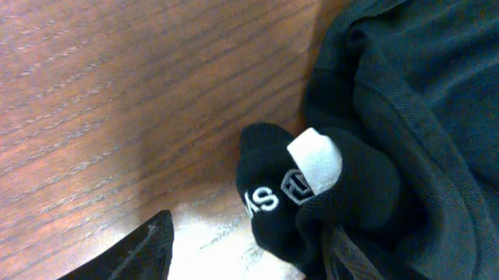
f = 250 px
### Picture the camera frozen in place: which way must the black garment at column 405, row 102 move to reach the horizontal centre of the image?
left

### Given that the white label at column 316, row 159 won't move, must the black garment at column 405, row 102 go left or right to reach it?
left

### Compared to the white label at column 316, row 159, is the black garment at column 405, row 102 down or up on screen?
up

